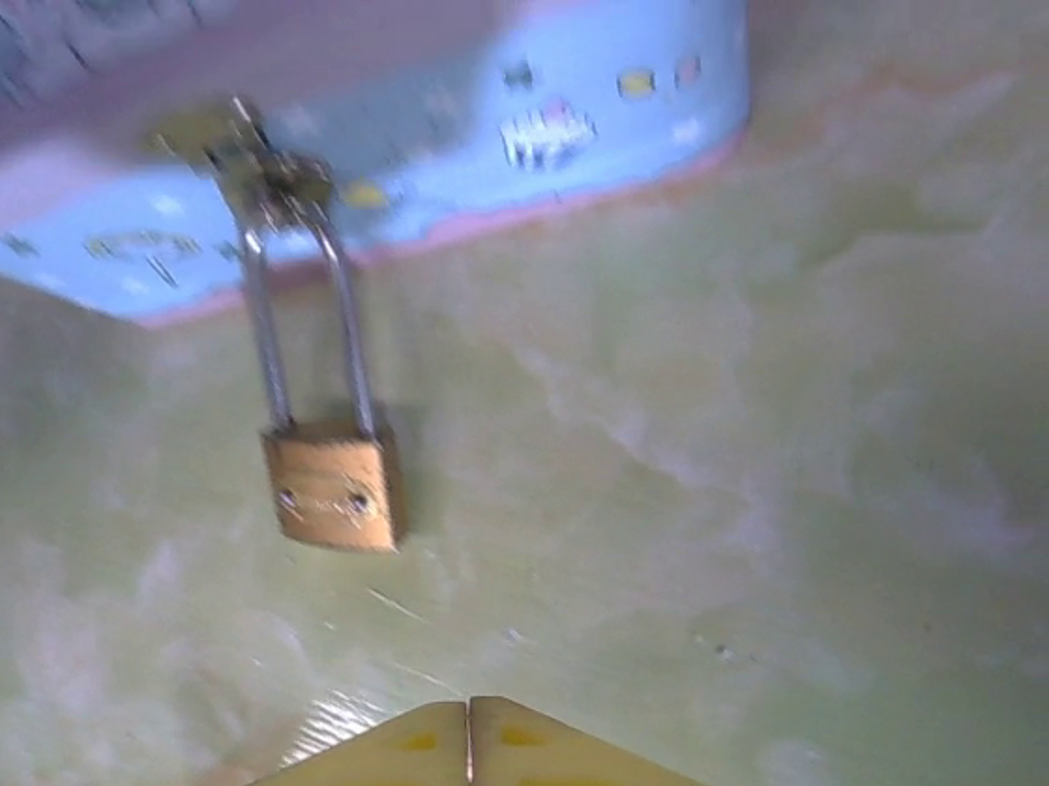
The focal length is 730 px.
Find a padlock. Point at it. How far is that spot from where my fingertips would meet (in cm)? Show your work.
Where the fingertips would meet: pixel (468, 735), depth ~ 9.3 cm
Padlock: pixel (334, 468), depth ~ 15.2 cm
Ahead = object depth - fingertip depth = 15.2 - 9.3 = 5.9 cm
Right of the fingertips ~ -2.7 cm
Down from the fingertips ~ -3.3 cm
Distance = sqrt(ahead**2 + right**2 + down**2) = sqrt(5.9**2 + (-2.7)**2 + (-3.3)**2) = 7.3 cm
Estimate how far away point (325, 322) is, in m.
0.182
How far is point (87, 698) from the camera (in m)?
0.197
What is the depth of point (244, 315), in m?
0.193
